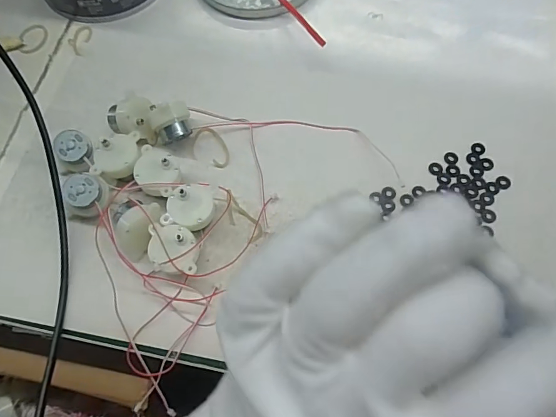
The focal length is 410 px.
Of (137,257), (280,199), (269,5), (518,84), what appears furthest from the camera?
(269,5)

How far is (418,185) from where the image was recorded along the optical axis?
12.27 inches

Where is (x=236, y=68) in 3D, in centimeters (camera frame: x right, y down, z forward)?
(-3.7, -12.6, 36.2)

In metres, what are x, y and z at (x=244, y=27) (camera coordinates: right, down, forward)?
(-0.031, -0.168, 0.375)

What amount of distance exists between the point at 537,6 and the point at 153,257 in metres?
0.404

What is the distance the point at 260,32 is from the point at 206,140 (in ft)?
0.399

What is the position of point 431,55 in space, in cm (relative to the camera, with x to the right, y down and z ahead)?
(13.6, -13.6, 35.7)

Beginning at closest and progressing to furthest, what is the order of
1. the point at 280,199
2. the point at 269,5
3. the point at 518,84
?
1. the point at 280,199
2. the point at 518,84
3. the point at 269,5

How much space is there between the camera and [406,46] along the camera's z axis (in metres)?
0.363

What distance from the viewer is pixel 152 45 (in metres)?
0.371

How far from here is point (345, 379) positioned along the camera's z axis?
0.119 metres

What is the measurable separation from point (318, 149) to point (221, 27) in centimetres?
15.7

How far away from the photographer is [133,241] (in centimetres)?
27.4

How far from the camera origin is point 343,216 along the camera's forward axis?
125 millimetres

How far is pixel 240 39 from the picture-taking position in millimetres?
371

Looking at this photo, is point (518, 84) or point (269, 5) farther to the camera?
point (269, 5)

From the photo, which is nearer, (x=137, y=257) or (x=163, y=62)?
(x=137, y=257)

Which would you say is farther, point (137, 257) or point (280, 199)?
point (280, 199)

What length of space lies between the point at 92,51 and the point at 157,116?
0.402 ft

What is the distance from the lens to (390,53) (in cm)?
36.1

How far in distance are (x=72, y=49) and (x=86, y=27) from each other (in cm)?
2.6

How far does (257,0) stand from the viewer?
15.26 inches

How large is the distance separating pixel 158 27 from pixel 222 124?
0.127 metres
